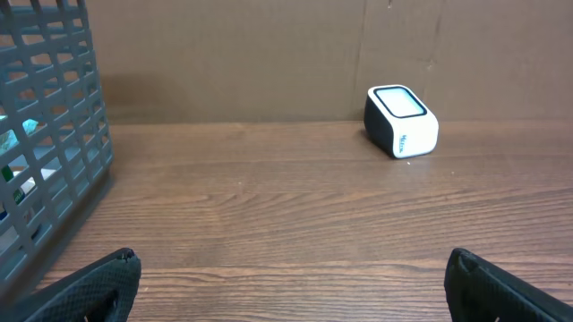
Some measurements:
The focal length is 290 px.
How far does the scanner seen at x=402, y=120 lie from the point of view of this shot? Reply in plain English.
It's roughly 471 mm from the lens.
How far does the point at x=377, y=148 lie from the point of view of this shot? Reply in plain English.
It's roughly 523 mm from the lens.
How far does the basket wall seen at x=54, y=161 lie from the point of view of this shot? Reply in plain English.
It's roughly 284 mm from the lens.
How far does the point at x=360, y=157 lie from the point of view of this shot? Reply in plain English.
It's roughly 491 mm from the lens.
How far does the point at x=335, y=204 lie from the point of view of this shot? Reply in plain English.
It's roughly 385 mm from the lens.
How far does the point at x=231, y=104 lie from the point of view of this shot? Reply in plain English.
It's roughly 622 mm from the lens.
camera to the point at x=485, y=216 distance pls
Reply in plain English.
It's about 363 mm away.
